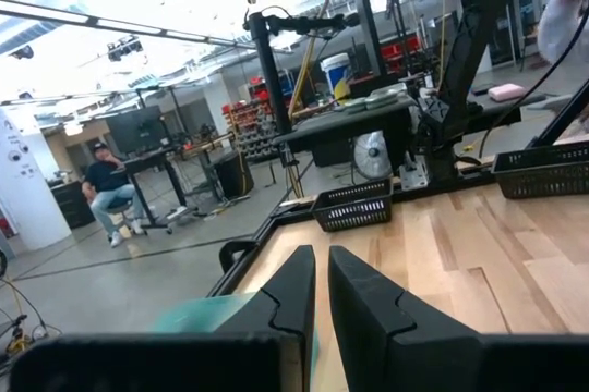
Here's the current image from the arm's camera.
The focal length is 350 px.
- Would you mind estimating how wide the small black perforated basket located at (349, 207) is, in cm? Just the number.
= 14.1
- I'd like the distance from the camera to the small black perforated basket located at (349, 207). (Unit: cm) Just the number.
= 63.5
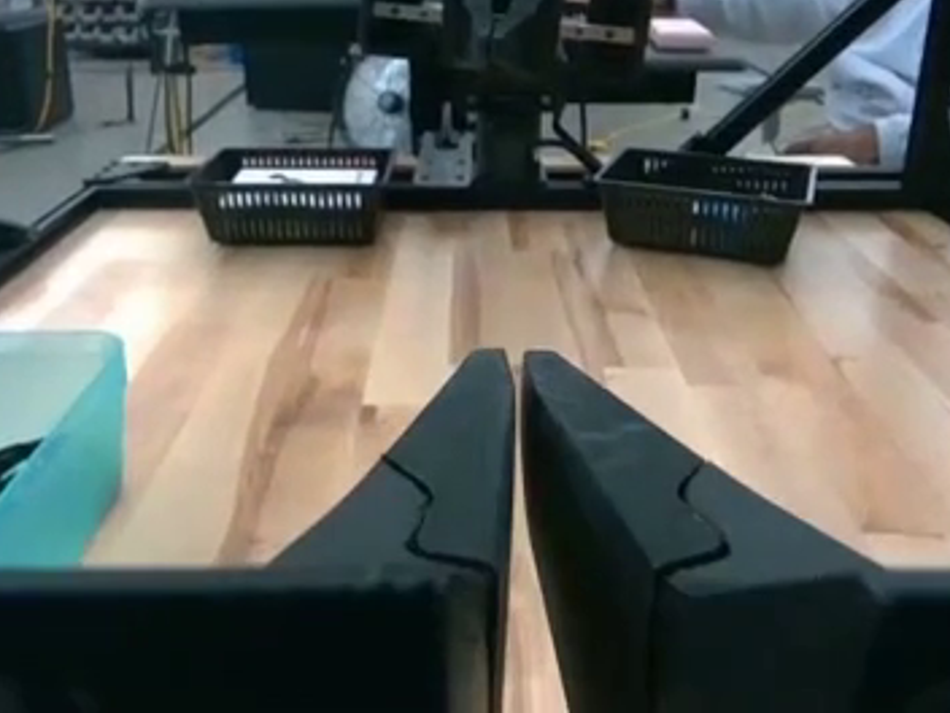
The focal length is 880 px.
- I'd like the distance from the camera to the small black perforated basket located at (689, 203). (Unit: cm) Just the number.
= 48.9
